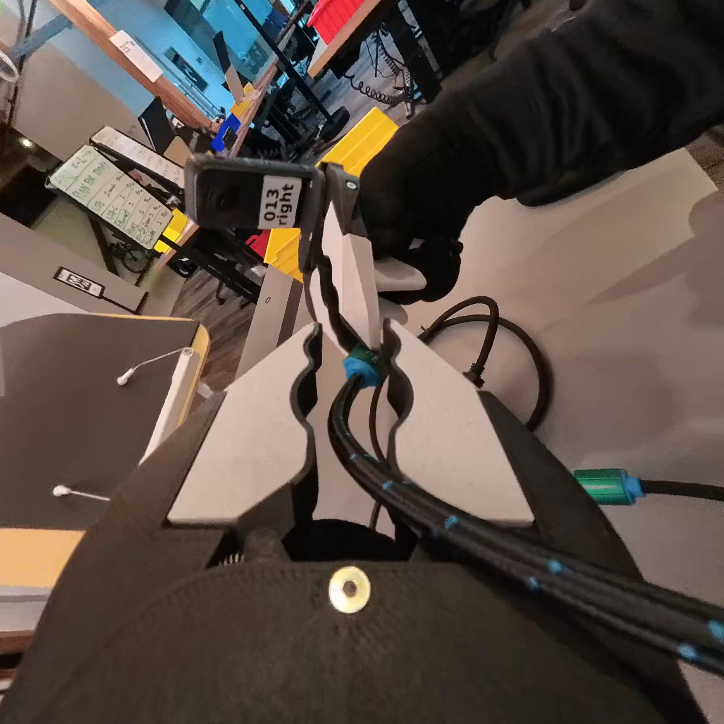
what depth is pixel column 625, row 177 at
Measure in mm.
Roughly 336 mm.
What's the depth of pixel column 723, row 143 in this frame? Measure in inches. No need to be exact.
About 10 in from the camera.
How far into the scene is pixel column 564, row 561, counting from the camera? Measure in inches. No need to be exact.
Approximately 2 in.
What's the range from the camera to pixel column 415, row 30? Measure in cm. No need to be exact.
About 259 cm from the camera.
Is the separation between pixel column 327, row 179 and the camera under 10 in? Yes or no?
Yes.
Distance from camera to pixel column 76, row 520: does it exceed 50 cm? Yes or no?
No.
